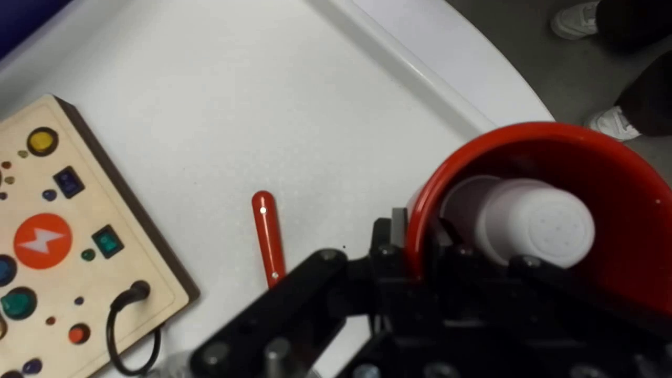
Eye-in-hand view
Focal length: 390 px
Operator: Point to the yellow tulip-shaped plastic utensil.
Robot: No yellow tulip-shaped plastic utensil in view
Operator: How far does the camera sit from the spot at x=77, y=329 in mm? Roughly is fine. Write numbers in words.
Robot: Two hundred seventy-nine millimetres
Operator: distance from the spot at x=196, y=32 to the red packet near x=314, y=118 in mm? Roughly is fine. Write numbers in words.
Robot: Red packet not found
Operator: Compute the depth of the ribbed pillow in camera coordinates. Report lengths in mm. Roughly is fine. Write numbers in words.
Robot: No ribbed pillow visible
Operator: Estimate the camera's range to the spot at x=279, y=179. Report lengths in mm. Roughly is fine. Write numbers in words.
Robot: Three hundred twenty-four millimetres
